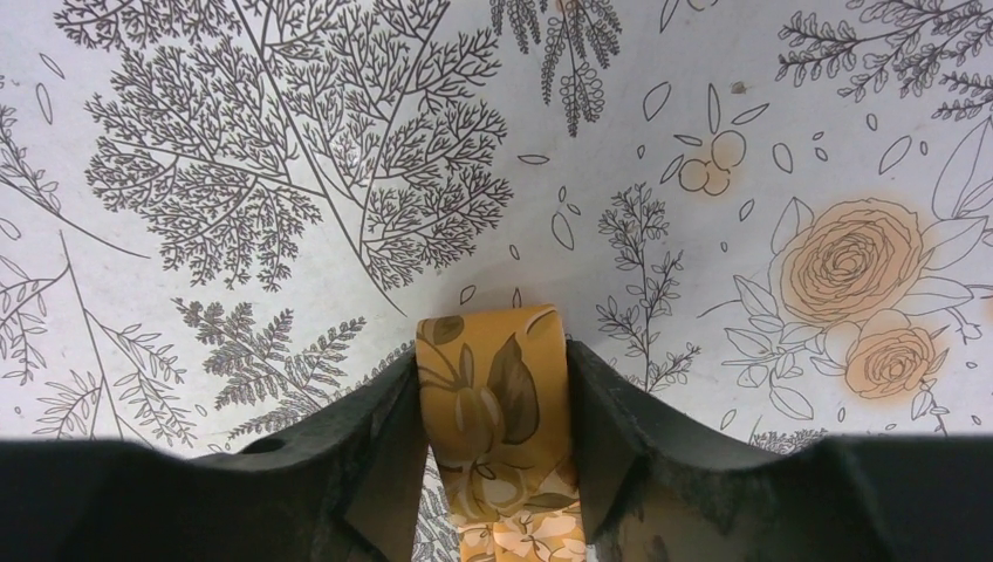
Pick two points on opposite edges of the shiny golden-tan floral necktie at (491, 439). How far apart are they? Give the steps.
Physical size ≈ 3.3 cm
Edge pixels: (431, 446), (569, 432)
Size in pixels = √((569 - 431)² + (446 - 432)²) = 139 px
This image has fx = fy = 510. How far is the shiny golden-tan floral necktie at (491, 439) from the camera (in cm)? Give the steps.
Depth = focal length · physical size / size in pixels = 510 · 3.3 / 139 = 12.1 cm
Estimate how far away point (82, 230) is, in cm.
13.4
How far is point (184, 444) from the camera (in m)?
0.17
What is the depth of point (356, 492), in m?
0.07
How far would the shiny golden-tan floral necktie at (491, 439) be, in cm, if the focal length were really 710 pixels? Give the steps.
Depth = focal length · physical size / size in pixels = 710 · 3.3 / 139 = 16.9 cm
